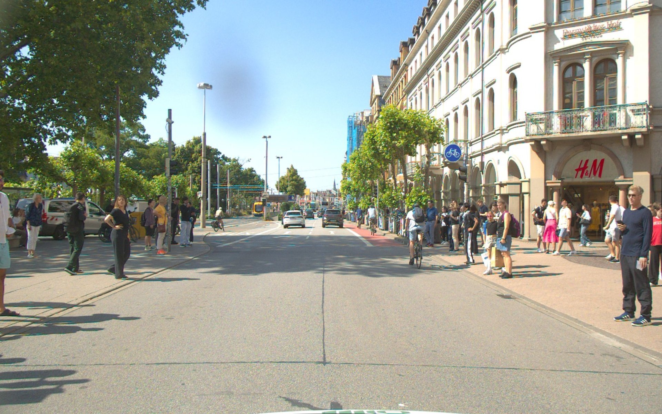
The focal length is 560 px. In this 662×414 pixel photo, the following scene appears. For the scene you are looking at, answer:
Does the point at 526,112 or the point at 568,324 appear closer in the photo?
the point at 568,324

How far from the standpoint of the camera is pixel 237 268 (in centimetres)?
1409

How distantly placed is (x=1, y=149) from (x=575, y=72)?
83.0 ft

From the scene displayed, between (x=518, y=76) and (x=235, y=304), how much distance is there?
21.4 metres

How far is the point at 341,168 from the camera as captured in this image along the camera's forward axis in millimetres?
69162

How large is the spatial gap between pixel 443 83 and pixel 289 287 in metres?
33.2

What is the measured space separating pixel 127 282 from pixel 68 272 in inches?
70.8

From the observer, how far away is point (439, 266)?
15678 mm

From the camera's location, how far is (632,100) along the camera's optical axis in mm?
23052

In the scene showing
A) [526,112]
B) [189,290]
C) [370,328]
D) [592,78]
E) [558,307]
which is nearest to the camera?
[370,328]

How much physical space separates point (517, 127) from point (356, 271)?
15644mm

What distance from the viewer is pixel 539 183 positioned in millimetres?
24846

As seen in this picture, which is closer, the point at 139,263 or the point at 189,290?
the point at 189,290

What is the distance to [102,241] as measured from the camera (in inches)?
944

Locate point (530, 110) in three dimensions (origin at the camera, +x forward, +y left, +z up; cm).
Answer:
(2562, -893, 407)

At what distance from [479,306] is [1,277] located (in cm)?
719

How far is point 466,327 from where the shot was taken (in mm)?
7581

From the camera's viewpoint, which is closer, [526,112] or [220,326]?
[220,326]

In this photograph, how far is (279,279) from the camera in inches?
466

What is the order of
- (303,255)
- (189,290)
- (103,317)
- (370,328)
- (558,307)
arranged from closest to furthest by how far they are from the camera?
(370,328) → (103,317) → (558,307) → (189,290) → (303,255)

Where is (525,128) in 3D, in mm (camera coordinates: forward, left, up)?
(25888, -8785, 3319)

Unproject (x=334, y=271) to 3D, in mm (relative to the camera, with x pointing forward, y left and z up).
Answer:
(13672, 53, -1585)

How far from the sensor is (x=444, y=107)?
40.8 metres
